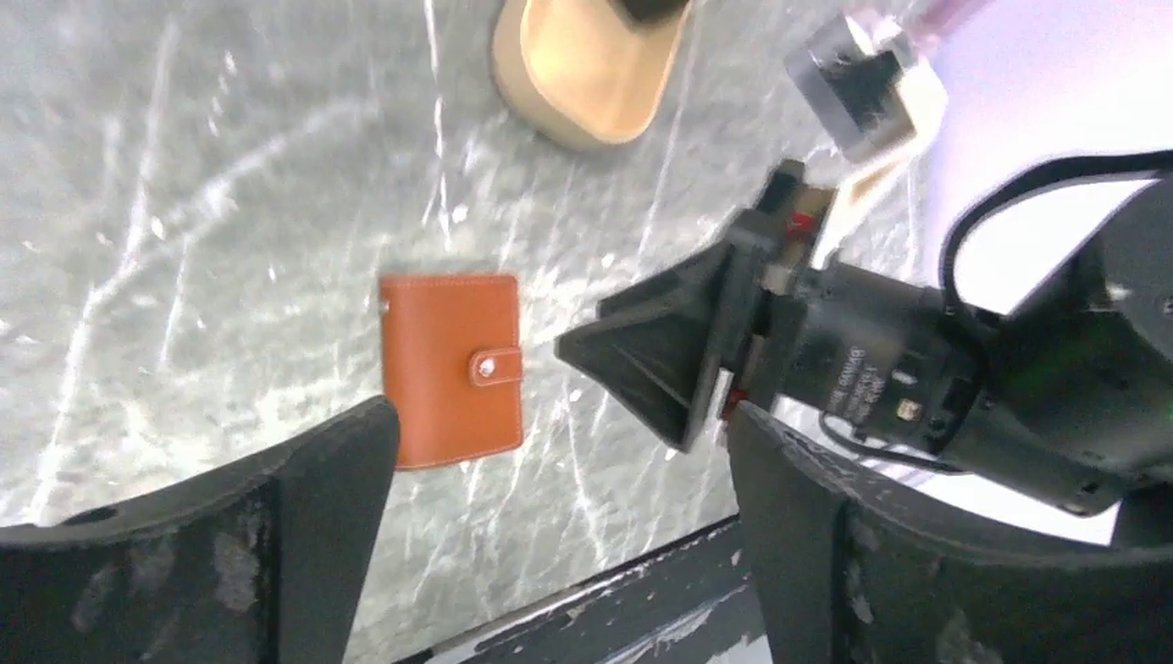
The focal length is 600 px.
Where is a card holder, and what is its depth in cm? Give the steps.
Position in the image: (450, 311)
Opposite edges: (448, 275), (457, 462)
Apparent span = √((457 - 448)² + (462 - 275)²) = 187 px
Physical span ≈ 10.4 cm
Distance from the camera = focal length · physical span / apparent span = 600 · 10.4 / 187 = 33.4 cm
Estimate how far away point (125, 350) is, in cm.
25.9
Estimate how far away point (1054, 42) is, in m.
0.621
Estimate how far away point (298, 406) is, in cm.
30.3
